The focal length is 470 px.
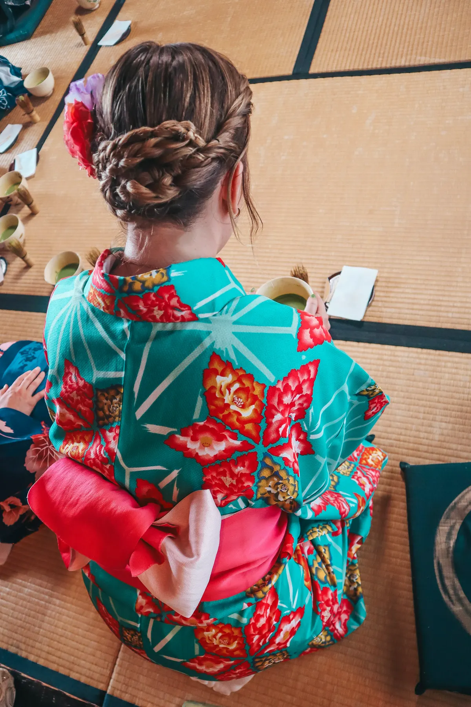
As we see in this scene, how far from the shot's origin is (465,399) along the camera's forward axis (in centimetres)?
152

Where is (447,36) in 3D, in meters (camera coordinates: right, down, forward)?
(0.99, -1.49, 2.21)

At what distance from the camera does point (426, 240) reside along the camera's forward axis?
1808 mm

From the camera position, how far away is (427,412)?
60.3 inches

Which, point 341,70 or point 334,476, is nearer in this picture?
point 334,476

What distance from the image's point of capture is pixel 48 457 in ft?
4.59

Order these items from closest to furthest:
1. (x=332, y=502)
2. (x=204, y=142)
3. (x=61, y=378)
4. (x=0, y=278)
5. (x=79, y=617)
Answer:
(x=204, y=142)
(x=61, y=378)
(x=332, y=502)
(x=79, y=617)
(x=0, y=278)

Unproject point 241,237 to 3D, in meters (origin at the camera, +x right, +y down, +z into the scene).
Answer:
(0.03, -0.51, 2.07)

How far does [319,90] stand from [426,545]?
2084mm

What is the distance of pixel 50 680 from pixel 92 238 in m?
1.75

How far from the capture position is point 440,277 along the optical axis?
5.66 ft

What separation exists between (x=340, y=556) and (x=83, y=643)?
804mm

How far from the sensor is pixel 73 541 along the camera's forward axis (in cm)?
86

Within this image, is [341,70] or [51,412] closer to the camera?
[51,412]

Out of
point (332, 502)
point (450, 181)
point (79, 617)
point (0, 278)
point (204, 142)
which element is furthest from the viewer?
point (0, 278)

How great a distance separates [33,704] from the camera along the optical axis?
1322 mm

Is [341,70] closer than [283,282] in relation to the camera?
No

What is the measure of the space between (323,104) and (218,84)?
1739 millimetres

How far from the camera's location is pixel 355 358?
1.68 m

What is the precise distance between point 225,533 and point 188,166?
0.68 meters

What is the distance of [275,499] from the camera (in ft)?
2.91

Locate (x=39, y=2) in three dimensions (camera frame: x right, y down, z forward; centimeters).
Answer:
(-138, -247, 331)

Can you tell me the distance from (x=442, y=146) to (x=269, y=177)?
736mm
